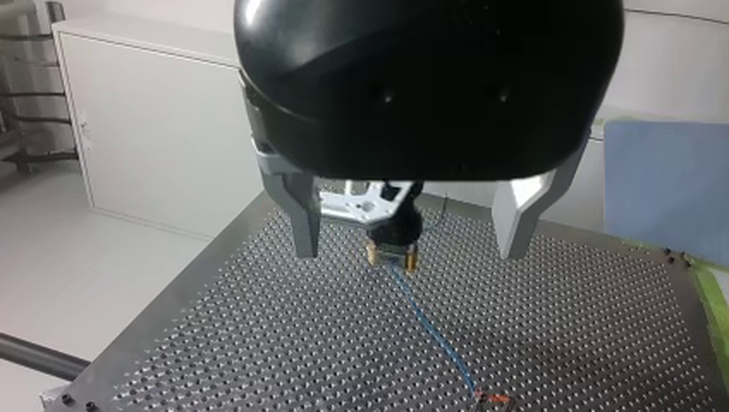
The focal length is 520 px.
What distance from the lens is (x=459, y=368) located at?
696 millimetres

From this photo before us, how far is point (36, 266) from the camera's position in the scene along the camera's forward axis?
1.781 metres

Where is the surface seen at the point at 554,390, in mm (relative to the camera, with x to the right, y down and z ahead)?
(239, 219, 682)

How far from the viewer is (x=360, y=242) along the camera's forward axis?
0.914 m

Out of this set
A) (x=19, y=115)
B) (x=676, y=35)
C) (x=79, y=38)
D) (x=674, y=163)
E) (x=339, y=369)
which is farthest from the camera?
(x=19, y=115)

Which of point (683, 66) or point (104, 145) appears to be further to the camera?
point (104, 145)

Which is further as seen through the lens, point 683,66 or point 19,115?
point 19,115

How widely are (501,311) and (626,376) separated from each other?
18.8cm

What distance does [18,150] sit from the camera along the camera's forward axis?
2200 mm

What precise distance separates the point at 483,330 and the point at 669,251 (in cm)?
48.2

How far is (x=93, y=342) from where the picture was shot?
5.046 ft

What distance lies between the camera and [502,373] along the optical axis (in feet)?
2.286

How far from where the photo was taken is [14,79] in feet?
6.813

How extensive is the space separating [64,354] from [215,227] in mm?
1277

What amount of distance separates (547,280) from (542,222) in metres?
0.194

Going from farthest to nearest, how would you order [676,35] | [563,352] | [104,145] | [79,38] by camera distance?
[104,145] → [79,38] → [676,35] → [563,352]

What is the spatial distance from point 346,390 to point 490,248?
42.3 centimetres

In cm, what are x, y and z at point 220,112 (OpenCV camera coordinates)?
(-47.4, -34.9, 165.8)

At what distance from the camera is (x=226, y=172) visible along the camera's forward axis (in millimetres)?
1783

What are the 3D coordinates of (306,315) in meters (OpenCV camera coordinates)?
(-0.091, 0.133, 0.746)

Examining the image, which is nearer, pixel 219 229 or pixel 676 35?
pixel 676 35

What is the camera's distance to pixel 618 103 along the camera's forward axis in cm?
144.2

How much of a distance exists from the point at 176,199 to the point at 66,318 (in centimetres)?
53.5
